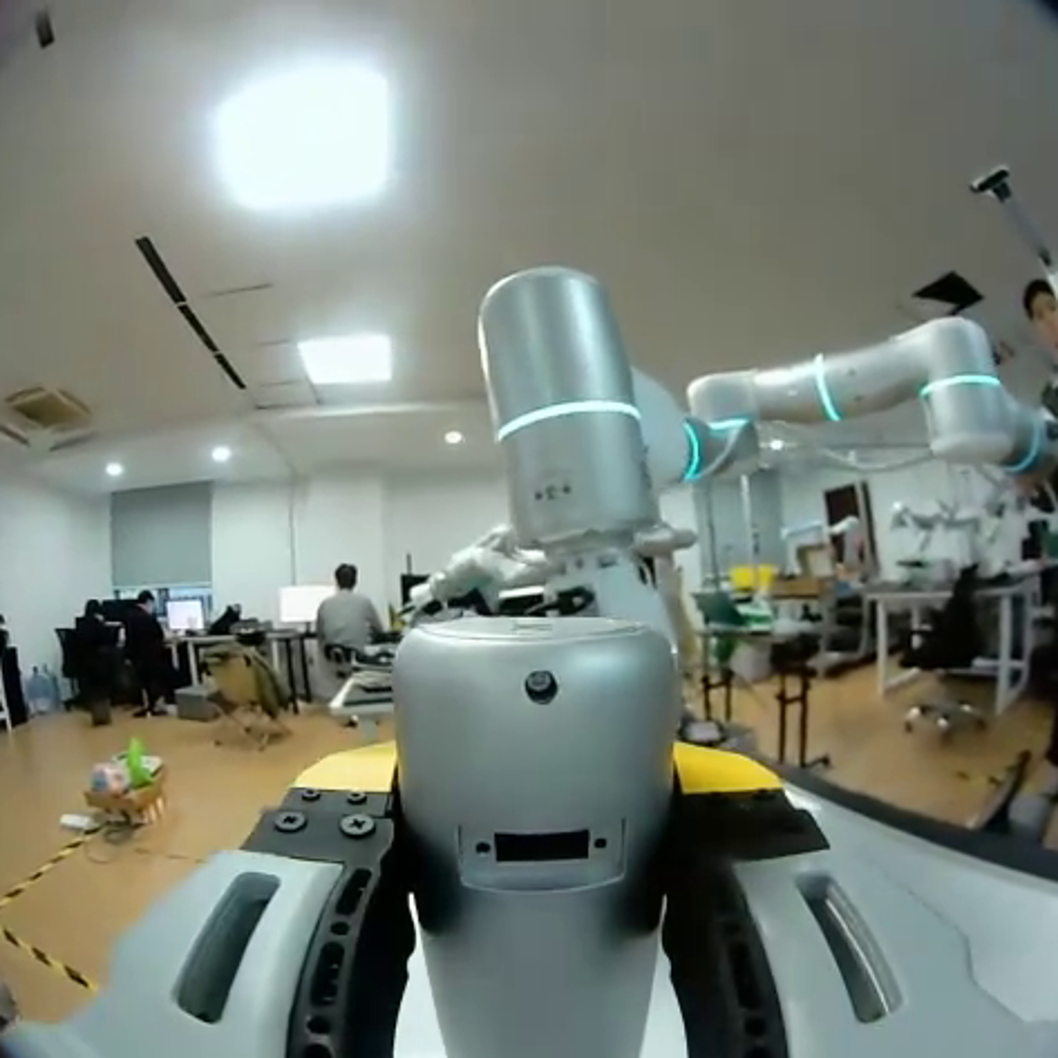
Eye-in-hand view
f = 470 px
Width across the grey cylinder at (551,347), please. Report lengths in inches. 3.5in
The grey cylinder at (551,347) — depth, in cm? 27.2cm
